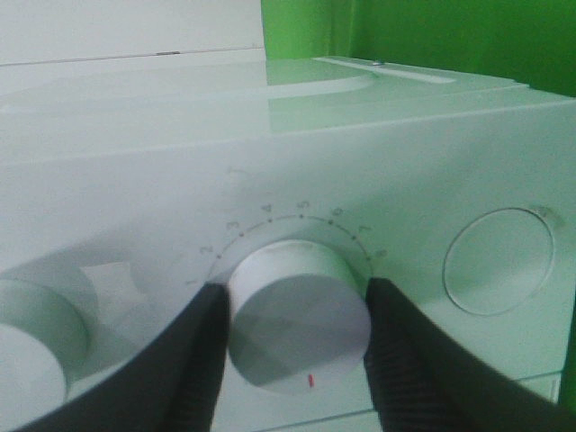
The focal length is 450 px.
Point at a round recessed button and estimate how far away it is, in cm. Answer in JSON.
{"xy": [499, 262], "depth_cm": 13.2}
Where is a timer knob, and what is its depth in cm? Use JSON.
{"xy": [292, 335], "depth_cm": 10.8}
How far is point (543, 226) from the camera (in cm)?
13.0
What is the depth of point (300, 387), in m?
0.113
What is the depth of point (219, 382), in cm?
10.8
